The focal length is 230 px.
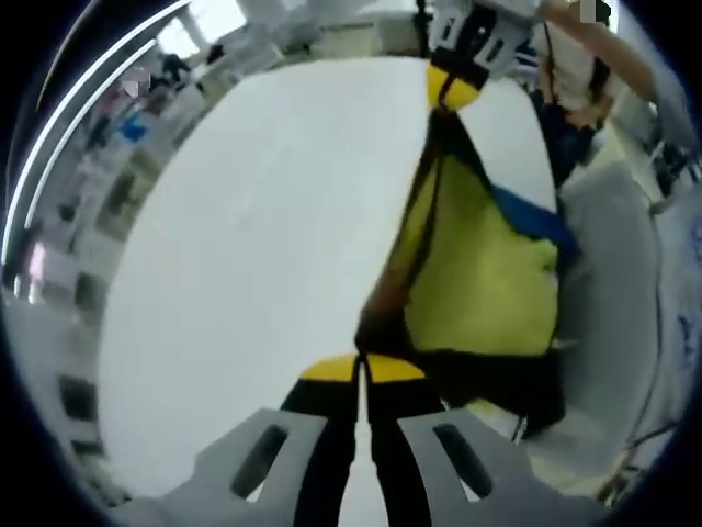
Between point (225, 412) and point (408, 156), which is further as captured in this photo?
point (408, 156)

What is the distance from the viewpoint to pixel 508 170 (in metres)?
0.343

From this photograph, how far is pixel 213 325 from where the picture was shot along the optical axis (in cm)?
33.9

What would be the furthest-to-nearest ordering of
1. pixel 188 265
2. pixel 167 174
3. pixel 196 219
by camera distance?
pixel 167 174 > pixel 196 219 > pixel 188 265

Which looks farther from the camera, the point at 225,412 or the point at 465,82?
the point at 225,412

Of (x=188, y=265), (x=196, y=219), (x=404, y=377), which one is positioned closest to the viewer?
(x=404, y=377)

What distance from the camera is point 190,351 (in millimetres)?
328

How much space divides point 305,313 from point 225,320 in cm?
15.4

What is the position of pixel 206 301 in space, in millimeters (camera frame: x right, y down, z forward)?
(-282, 79, 359)

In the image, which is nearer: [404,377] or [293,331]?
[404,377]

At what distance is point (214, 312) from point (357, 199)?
318 mm

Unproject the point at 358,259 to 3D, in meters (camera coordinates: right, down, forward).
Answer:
(-0.002, 0.001, 0.334)

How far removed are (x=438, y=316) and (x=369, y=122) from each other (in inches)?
16.22

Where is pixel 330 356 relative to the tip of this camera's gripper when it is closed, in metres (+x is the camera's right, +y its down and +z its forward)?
(-0.036, 0.080, 0.168)

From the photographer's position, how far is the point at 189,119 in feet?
4.565

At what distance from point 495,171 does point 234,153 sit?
1.995ft

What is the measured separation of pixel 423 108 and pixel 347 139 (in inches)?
7.80

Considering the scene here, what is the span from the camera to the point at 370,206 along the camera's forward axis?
0.363 m

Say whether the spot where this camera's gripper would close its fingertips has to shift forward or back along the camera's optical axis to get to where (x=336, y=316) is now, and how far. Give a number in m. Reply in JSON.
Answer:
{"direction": "forward", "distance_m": 0.186}

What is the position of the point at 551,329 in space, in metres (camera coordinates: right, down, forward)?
(0.263, 0.098, 0.229)

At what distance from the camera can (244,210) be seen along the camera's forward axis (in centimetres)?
41.7

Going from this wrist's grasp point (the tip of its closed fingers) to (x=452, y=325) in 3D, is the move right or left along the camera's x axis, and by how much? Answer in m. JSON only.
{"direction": "right", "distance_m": 0.115}

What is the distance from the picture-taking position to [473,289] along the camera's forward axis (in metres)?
0.269

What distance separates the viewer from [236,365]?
30.7 centimetres

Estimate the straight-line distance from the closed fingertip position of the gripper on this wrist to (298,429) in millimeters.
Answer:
74

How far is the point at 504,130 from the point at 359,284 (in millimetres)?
448

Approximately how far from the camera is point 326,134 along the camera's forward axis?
1.487ft
